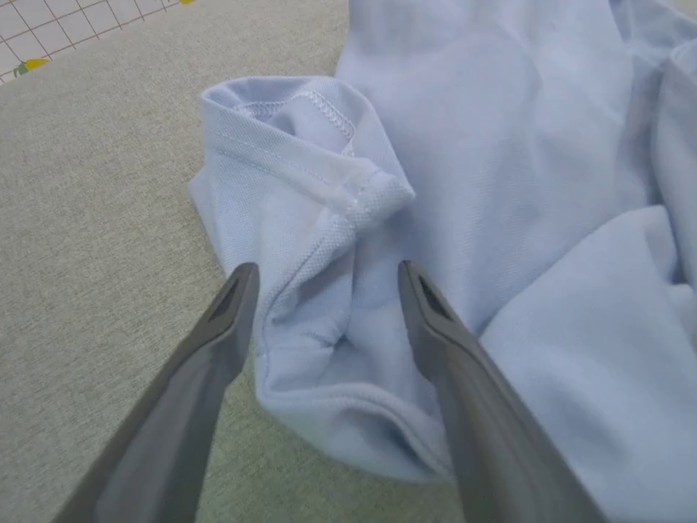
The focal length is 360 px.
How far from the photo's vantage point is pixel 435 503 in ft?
0.42

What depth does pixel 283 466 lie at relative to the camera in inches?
5.07

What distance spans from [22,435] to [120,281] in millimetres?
68

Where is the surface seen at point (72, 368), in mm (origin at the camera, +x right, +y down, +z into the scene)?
(-111, 44, 133)

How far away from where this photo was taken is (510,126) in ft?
0.46

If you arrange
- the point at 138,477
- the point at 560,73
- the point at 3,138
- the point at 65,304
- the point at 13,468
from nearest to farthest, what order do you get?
the point at 138,477, the point at 13,468, the point at 65,304, the point at 560,73, the point at 3,138

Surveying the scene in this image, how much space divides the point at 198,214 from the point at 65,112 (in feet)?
0.45

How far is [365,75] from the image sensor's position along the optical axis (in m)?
0.18

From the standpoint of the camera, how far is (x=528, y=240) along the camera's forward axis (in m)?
0.13

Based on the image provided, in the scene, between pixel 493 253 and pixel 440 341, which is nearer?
pixel 440 341

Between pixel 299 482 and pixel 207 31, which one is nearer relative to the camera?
pixel 299 482

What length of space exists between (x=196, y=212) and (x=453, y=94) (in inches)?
5.05

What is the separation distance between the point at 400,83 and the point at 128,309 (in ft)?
0.53

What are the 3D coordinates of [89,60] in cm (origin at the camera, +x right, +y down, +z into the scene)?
(-19.3, -15.0, 23.7)

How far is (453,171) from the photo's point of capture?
13.7 cm

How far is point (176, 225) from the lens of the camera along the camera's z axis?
16.4cm

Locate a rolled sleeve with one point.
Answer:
(301,138)

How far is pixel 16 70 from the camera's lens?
54.0cm
